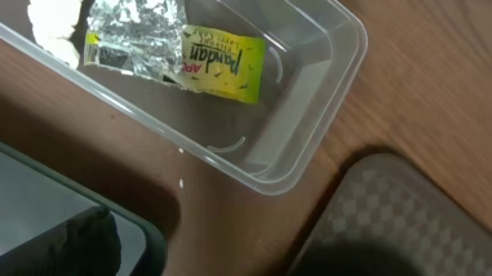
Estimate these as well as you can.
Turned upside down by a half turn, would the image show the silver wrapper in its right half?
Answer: yes
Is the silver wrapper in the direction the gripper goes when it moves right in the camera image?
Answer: no
